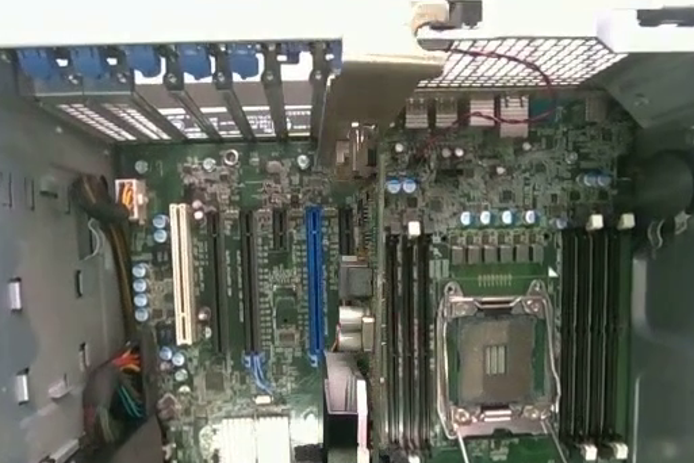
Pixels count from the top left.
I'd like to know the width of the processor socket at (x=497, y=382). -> 7.7cm.
